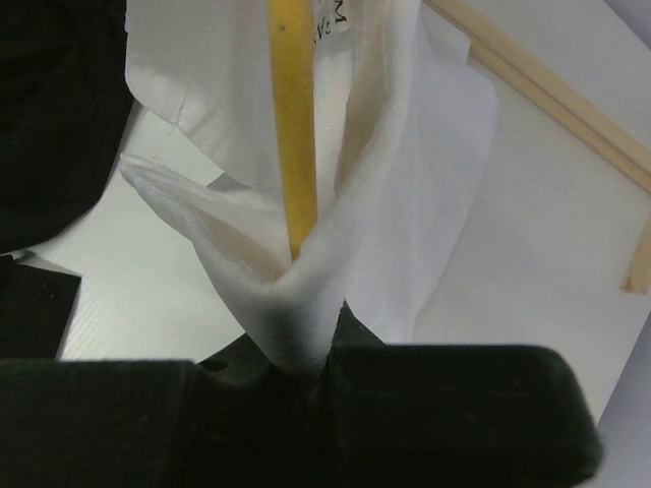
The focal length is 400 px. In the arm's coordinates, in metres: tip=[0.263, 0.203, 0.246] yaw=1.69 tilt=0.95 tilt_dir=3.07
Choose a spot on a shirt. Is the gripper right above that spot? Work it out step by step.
Shirt: at (407, 151)
Going straight down, the gripper lands at: (266, 270)
Error right in the picture ≈ 0.145 m
Error up in the picture ≈ 0.124 m
Picture right, in the arm's axes = (cos(yaw), sin(yaw)) = (cos(1.69), sin(1.69)) = (-0.119, 0.993)
Picture up, in the arm's axes = (-sin(yaw), cos(yaw)) = (-0.993, -0.119)
Move = error right × picture right + error up × picture up = 0.145 × (-0.119, 0.993) + 0.124 × (-0.993, -0.119) = (-0.140, 0.129) m
Target = tip + move = (0.263, 0.203) + (-0.140, 0.129) = (0.123, 0.332) m
Distance to move = √((-0.140)² + 0.129²) = 0.190 m
Lined up (within 0.02 m)? 0.190 ≥ 0.02, so no
